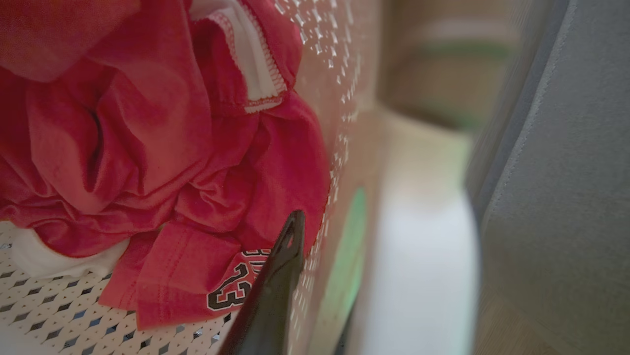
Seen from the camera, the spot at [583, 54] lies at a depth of 249mm.
